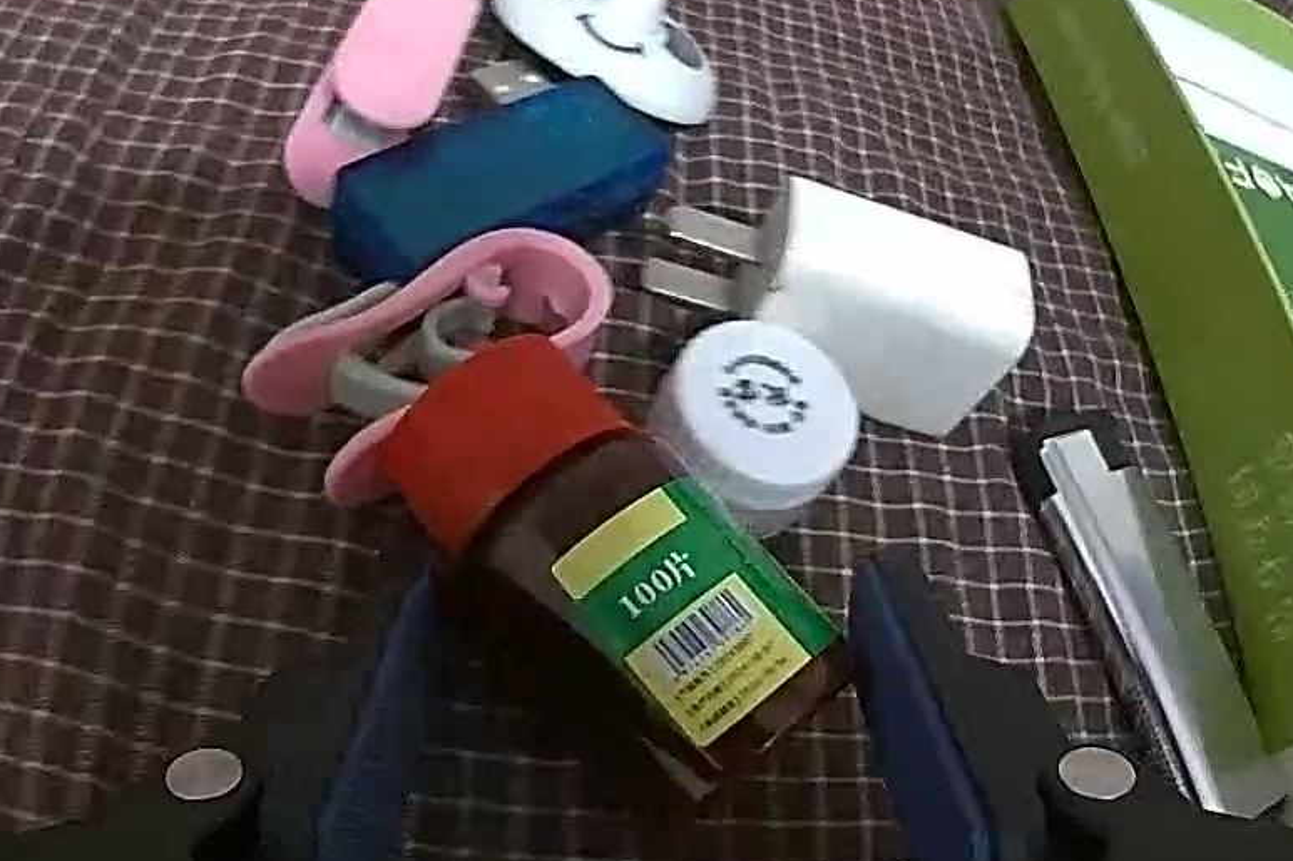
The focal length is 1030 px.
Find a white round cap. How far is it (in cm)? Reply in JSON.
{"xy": [756, 415], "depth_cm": 13.3}
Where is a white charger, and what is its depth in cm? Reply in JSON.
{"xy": [895, 311], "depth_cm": 14.0}
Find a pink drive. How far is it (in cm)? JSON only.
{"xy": [385, 77], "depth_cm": 14.5}
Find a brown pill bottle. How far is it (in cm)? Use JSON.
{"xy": [644, 579], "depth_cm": 10.4}
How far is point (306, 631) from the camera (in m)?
0.115
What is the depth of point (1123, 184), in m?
0.203
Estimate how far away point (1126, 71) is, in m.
0.207
